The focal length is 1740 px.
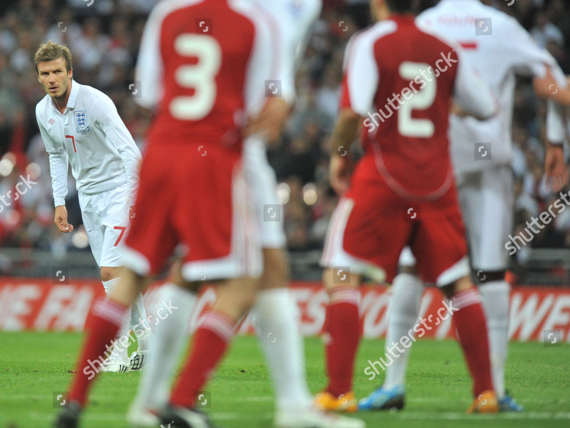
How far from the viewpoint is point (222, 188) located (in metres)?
8.03

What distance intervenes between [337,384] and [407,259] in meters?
1.44

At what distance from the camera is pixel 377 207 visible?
9.79 m

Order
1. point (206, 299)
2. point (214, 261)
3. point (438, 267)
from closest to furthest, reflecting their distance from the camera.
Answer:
point (214, 261), point (438, 267), point (206, 299)

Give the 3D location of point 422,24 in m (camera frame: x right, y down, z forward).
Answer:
(0.87, -1.20, 11.04)

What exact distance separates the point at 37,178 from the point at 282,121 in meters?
25.2

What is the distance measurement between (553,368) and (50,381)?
545 cm

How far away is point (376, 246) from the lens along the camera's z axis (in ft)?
32.1

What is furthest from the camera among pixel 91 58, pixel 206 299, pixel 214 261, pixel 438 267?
pixel 91 58

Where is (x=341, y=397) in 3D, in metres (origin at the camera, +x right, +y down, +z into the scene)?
(0.31, 1.02, 9.73)

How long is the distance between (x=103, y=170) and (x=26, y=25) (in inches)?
881

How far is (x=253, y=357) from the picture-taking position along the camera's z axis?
19170 millimetres

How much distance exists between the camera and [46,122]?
16032 millimetres

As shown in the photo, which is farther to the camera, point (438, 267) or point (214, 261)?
point (438, 267)

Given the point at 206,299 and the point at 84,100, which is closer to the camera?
the point at 84,100

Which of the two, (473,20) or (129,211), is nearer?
(473,20)

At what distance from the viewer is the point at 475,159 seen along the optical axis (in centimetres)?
1097

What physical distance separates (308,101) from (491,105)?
23572 millimetres

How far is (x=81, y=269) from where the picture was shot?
29774 mm

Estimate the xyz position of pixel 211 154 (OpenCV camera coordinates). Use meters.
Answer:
(-0.34, -0.27, 8.09)

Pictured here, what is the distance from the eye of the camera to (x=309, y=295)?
1096 inches

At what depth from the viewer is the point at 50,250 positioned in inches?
1226

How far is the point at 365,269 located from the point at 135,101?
997 inches
